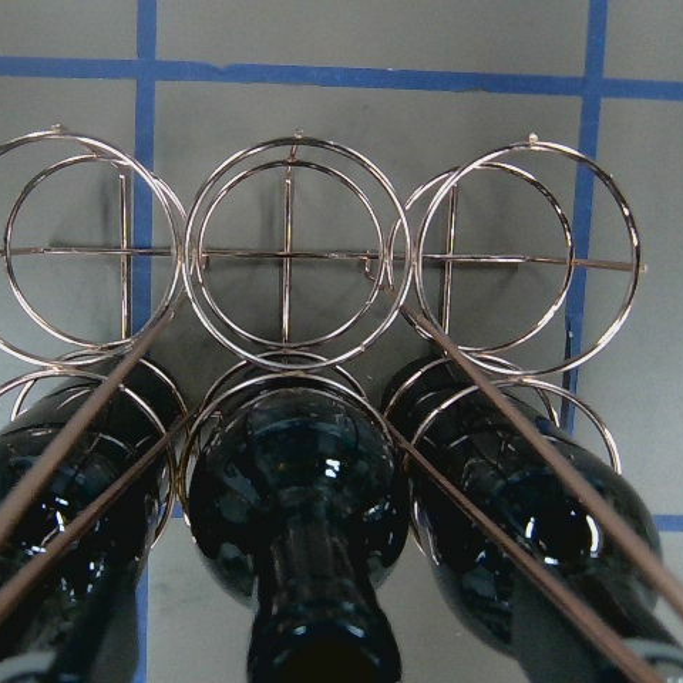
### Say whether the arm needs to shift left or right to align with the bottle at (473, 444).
right

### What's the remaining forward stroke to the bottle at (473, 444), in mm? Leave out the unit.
85

